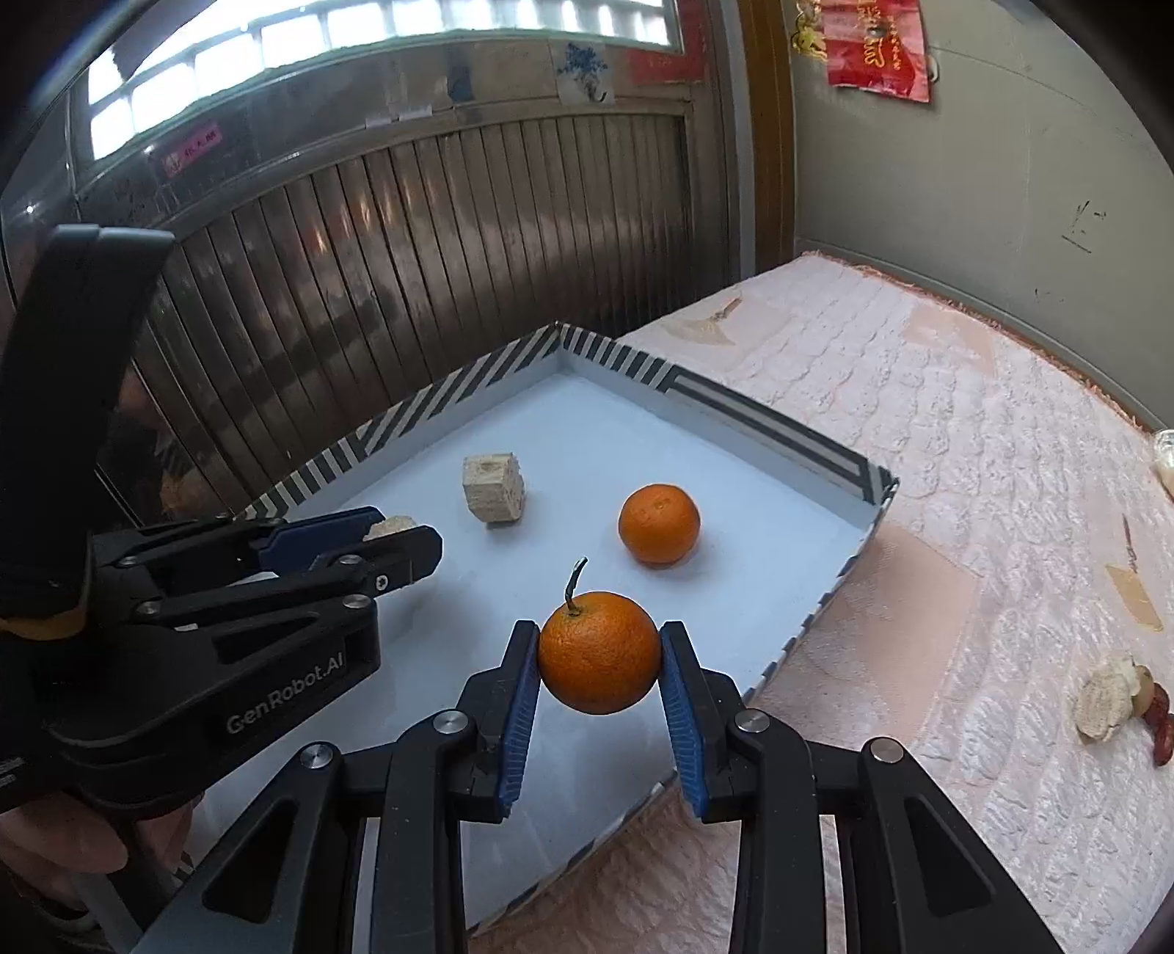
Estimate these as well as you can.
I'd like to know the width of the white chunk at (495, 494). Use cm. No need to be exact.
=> 3 centimeters
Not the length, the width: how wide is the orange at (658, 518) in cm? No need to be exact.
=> 3 centimeters
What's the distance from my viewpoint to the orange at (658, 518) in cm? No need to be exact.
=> 17 centimeters
